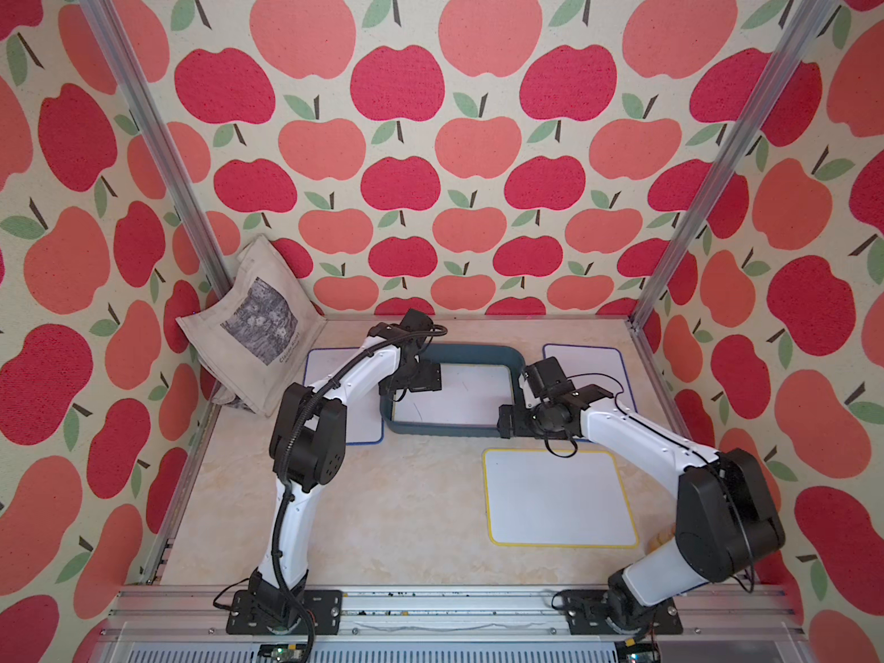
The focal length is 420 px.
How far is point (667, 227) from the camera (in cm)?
104.3
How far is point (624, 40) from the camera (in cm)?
77.0
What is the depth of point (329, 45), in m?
0.77
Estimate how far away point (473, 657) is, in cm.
71.8
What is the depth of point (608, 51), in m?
0.78
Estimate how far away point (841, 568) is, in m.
0.69
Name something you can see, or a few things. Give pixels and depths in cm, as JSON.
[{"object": "aluminium base rail", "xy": [416, 635], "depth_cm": 73.8}]
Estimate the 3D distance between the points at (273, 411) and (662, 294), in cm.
108.8
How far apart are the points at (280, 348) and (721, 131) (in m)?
1.09
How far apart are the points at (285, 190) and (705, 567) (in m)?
1.03
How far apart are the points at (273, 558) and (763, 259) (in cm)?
104.3
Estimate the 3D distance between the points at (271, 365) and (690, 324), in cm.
104.6
